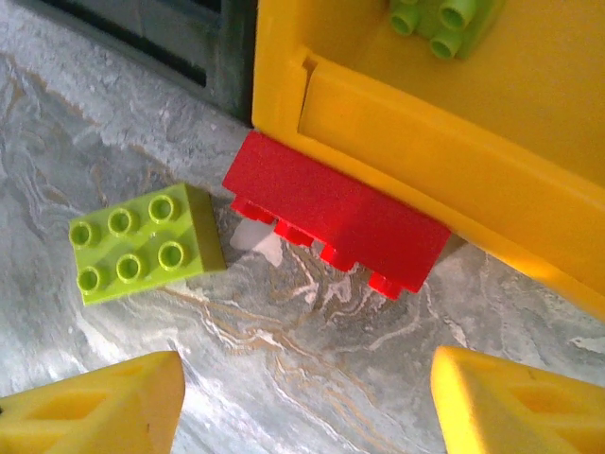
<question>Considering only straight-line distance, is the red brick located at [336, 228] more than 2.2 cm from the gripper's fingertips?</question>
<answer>Yes.</answer>
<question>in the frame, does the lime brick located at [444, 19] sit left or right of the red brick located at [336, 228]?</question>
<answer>right</answer>
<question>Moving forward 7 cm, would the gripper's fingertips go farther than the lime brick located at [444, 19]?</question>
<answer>Yes.</answer>
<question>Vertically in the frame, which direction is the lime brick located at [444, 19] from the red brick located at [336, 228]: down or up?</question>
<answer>up</answer>
